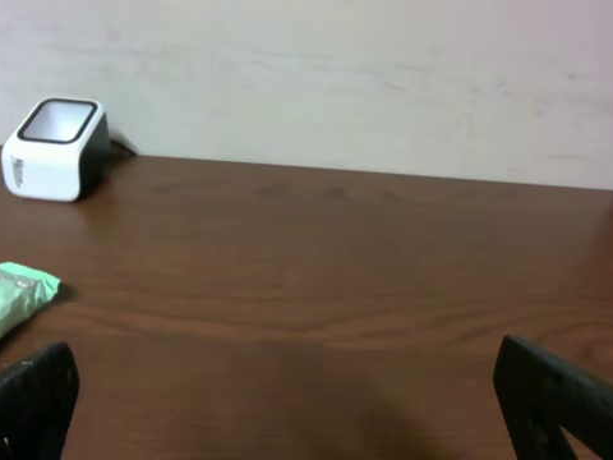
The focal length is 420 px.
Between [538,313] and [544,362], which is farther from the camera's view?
[538,313]

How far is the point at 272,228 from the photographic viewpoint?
1.480 ft

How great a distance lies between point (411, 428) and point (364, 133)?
41.1 cm

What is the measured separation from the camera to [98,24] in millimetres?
489

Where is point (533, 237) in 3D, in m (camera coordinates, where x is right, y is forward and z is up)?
(0.263, 0.499, -0.008)

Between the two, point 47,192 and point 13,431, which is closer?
point 13,431

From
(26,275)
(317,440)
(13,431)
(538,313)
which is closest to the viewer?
(13,431)

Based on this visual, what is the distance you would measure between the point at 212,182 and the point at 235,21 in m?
0.199

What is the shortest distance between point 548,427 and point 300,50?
51.2cm

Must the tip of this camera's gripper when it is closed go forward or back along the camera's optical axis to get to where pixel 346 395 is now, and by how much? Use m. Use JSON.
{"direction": "forward", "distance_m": 0.182}

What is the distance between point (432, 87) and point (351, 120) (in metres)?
0.112

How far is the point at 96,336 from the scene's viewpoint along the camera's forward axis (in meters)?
0.292

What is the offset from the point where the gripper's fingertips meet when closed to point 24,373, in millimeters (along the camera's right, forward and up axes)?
(-46, -21, 7)

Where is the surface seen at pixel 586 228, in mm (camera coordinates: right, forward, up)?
(347, 535, 2)

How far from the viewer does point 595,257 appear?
0.475 metres

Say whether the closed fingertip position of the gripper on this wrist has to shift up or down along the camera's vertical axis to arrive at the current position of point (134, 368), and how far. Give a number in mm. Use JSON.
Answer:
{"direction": "down", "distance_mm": 60}

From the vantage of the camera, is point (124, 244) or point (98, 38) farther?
point (98, 38)

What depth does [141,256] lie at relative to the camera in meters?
0.381

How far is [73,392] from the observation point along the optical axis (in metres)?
0.089

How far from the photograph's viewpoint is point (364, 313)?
34.9cm

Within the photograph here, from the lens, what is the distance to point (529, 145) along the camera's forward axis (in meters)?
0.605

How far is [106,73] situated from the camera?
0.519 m

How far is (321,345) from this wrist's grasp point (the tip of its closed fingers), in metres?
0.224

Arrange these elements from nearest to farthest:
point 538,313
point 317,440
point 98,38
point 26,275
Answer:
point 317,440 → point 26,275 → point 538,313 → point 98,38

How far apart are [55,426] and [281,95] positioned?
516 millimetres

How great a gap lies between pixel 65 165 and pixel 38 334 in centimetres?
20.8

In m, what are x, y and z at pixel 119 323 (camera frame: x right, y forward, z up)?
(-0.142, 0.306, -0.071)
